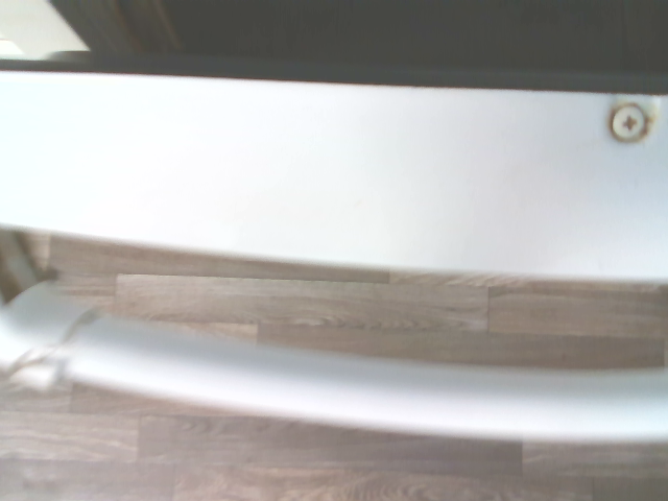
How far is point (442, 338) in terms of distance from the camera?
1.008 meters

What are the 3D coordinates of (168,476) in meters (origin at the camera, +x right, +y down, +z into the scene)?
(-0.251, 0.349, 0.960)

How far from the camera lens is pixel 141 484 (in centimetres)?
95.8

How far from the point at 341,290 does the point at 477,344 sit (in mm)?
232

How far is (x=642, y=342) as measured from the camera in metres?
1.015

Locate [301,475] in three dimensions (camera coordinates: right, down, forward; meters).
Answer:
(-0.052, 0.350, 0.965)

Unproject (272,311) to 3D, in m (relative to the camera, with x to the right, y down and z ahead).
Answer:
(-0.099, 0.106, 1.003)

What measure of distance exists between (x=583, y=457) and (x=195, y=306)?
0.644m

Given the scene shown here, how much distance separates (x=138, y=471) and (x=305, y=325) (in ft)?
1.083

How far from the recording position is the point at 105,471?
960 millimetres

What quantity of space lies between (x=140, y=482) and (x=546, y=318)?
676 mm

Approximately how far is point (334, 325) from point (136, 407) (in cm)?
32.7

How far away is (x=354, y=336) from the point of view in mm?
1003

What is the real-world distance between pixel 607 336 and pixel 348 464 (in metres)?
0.458

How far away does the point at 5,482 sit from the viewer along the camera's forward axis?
95.8 centimetres

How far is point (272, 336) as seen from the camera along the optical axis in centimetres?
99.8

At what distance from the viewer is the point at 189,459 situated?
0.963 m

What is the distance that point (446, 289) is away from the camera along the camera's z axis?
1019mm
